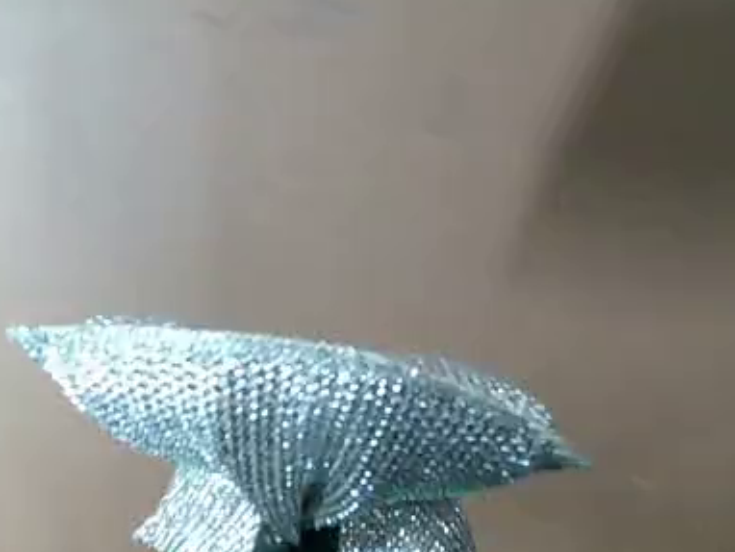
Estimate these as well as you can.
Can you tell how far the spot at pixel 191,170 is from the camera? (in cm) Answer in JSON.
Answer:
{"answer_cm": 27.1}
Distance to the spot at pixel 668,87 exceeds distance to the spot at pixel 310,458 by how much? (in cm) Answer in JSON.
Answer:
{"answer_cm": 11.3}
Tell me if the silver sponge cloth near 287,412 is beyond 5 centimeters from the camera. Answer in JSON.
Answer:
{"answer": true}
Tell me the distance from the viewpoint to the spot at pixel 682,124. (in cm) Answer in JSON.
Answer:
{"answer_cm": 24.8}
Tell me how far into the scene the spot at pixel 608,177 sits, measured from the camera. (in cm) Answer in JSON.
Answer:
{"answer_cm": 26.0}
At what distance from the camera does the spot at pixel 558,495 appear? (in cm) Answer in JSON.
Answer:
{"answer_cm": 34.7}
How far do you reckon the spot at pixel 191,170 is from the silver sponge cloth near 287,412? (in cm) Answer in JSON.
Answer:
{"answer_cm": 16.6}
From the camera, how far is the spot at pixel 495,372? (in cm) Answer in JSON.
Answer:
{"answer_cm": 30.9}
